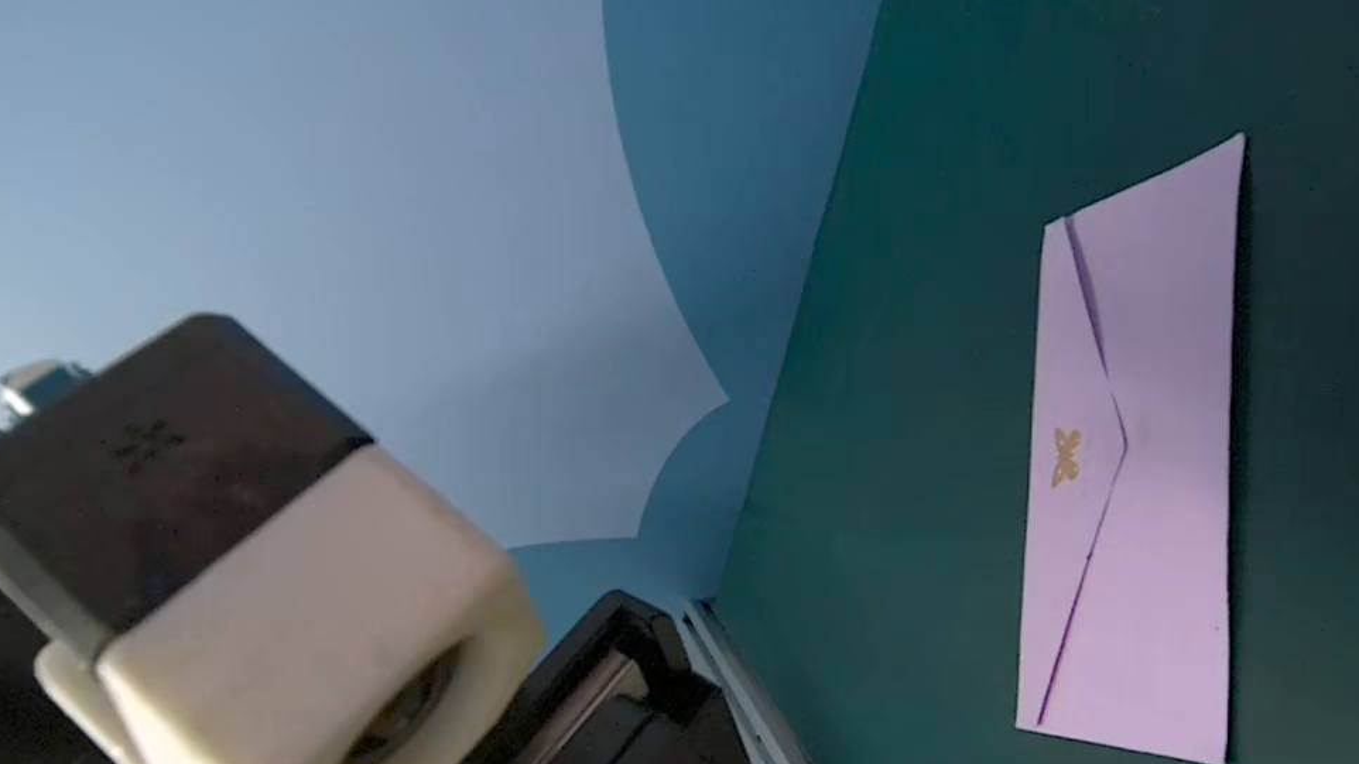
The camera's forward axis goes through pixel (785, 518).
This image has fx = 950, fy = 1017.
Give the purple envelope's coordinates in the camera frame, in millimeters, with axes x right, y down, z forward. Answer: (126, 70, 367)
